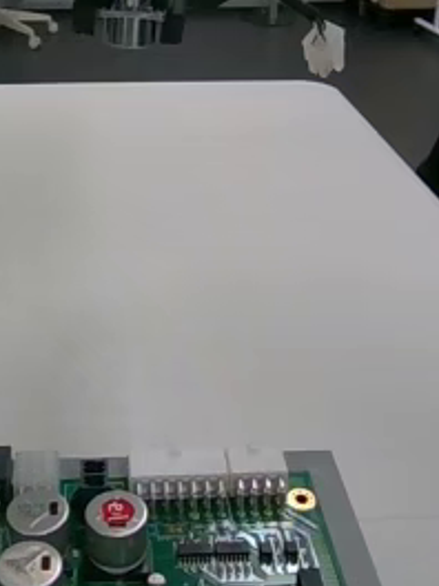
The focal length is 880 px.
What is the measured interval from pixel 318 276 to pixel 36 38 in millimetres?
3947

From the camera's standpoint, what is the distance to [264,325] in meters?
0.662

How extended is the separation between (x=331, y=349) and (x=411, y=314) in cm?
8.8

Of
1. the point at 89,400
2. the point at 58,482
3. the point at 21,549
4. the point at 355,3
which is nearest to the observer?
the point at 21,549

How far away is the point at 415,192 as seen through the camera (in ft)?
2.955

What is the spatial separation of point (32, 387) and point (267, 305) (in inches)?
7.96

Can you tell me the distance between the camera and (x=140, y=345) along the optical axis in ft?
2.058

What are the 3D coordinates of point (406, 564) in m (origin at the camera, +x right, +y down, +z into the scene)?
(0.092, 0.134, 0.463)

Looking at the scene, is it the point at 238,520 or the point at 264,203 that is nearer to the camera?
the point at 238,520

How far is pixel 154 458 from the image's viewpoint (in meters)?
0.284

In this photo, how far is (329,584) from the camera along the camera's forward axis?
25.9 centimetres

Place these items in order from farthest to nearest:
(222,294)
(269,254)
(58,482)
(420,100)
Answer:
(420,100), (269,254), (222,294), (58,482)

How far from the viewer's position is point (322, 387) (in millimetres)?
597

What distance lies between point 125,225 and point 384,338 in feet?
0.899

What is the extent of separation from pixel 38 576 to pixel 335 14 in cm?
517.8

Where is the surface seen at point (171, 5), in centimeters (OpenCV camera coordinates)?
(-2.3, -14.3, 42.2)

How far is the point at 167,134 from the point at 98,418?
0.558 meters

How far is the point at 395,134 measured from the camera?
340.5 centimetres

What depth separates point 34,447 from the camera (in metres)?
0.521

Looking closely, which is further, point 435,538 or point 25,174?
point 25,174

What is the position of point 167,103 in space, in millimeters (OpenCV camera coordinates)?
(-70, -255, 1152)

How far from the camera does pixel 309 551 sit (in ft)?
0.881

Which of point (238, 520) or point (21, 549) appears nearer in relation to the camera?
point (21, 549)
